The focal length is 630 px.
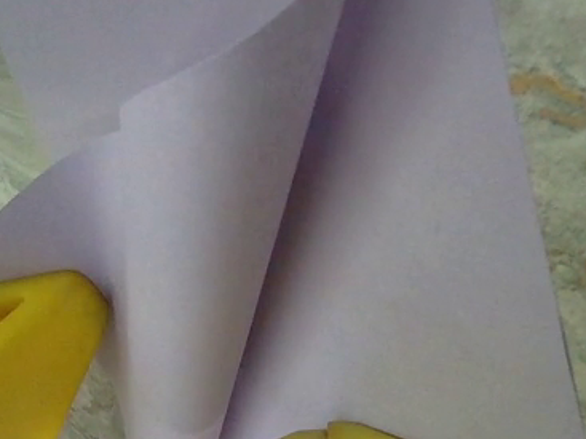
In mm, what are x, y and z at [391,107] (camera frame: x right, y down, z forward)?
(11, -12, 67)

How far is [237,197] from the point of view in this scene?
0.078 meters

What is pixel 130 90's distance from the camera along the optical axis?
0.102 meters

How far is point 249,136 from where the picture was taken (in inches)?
2.87

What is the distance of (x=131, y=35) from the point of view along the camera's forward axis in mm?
97

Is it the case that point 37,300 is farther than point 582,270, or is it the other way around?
point 37,300

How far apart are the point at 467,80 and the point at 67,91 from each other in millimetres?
82

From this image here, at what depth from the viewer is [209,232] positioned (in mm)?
81

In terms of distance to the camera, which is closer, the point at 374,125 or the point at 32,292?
the point at 374,125

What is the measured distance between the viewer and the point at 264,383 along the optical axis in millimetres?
101

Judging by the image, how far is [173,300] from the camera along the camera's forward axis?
89 mm

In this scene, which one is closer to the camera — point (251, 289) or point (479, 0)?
point (479, 0)

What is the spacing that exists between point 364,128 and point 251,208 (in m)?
0.018

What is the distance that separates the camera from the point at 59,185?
0.329ft

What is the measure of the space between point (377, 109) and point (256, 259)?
28 millimetres

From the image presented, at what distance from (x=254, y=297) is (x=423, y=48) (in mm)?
45

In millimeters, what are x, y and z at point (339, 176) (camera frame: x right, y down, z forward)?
(6, -5, 75)

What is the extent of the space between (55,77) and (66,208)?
3.1cm

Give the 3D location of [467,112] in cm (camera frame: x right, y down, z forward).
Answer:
(1.7, -1.1, 6.2)

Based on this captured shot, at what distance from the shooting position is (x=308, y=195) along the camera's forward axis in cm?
8.0
